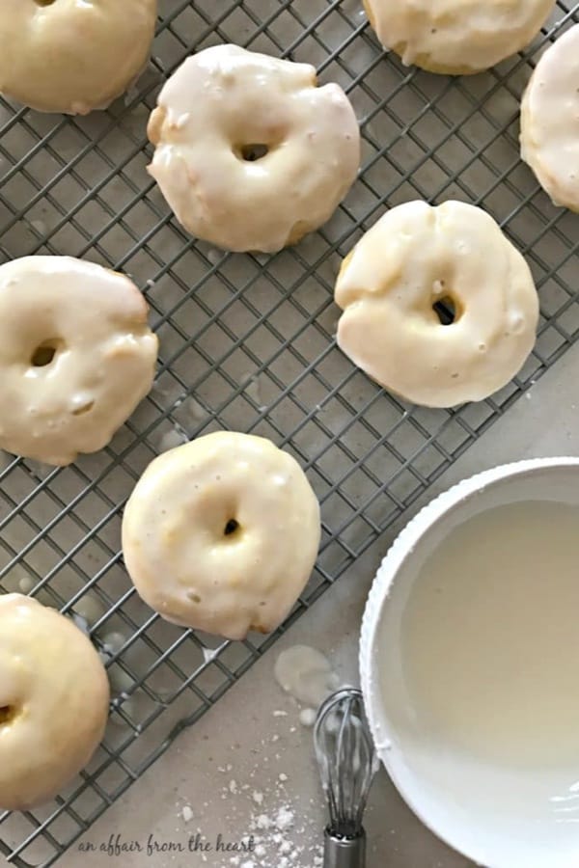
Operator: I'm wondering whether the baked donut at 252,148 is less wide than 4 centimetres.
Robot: no
